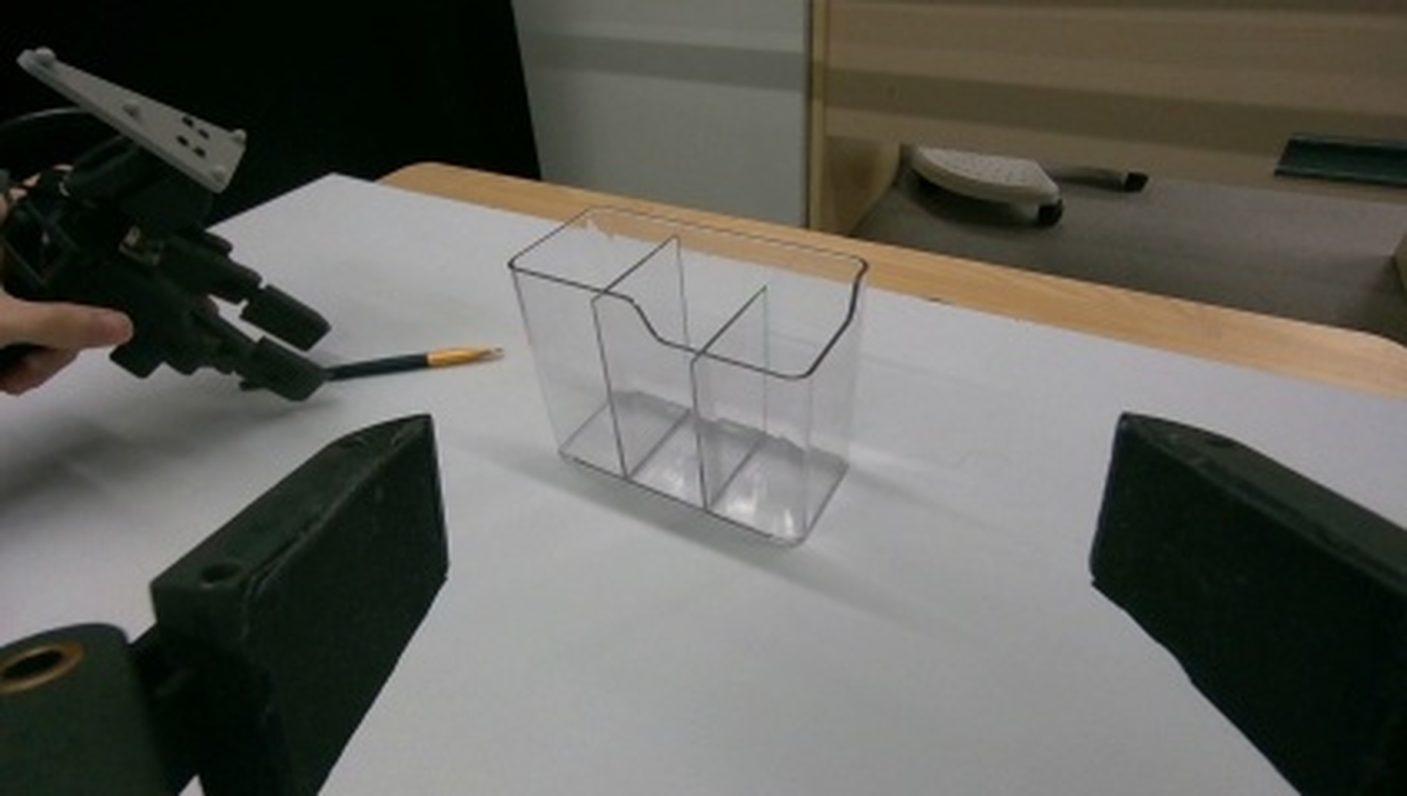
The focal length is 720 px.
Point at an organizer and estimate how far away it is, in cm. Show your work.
Location: (691, 320)
Edge pixels: (654, 489), (706, 229)
Apparent size = sqrt((706 - 654)^2 + (489 - 229)^2) = 265 px
Real size ≈ 11.1 cm
Distance = focal length * real size / apparent size = 720 * 11.1 / 265 = 30.2 cm
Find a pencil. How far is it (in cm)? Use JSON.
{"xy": [446, 356], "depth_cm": 40.3}
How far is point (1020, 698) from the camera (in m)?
0.23
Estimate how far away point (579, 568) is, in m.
0.29
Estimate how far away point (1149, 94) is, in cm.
117.5
